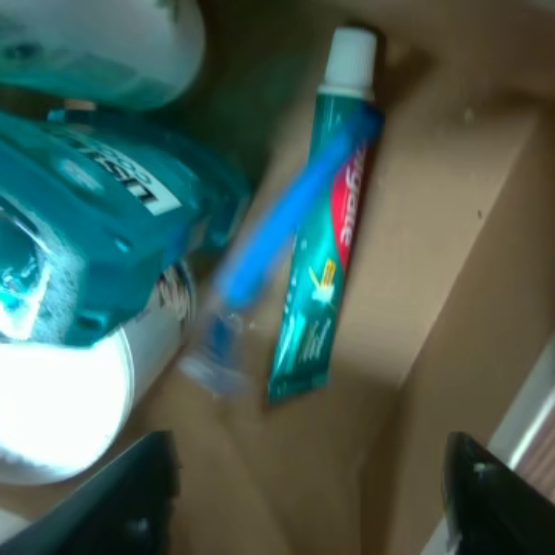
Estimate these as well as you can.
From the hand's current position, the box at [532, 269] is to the right.
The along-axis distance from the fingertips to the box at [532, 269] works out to 6cm.
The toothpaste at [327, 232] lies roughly 11cm from the fingertips.
